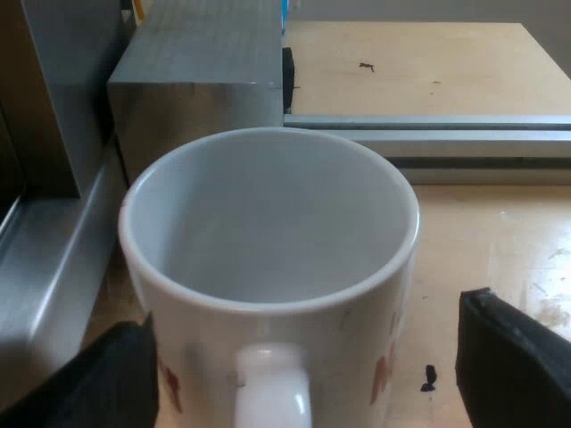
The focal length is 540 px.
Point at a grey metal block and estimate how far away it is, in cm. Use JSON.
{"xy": [197, 80], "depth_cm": 23.7}
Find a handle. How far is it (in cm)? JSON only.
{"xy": [267, 383], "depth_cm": 12.0}
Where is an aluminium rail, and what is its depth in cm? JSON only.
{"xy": [428, 135], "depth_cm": 30.3}
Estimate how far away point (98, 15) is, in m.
0.251
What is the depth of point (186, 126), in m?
0.248
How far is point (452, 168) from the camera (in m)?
0.311
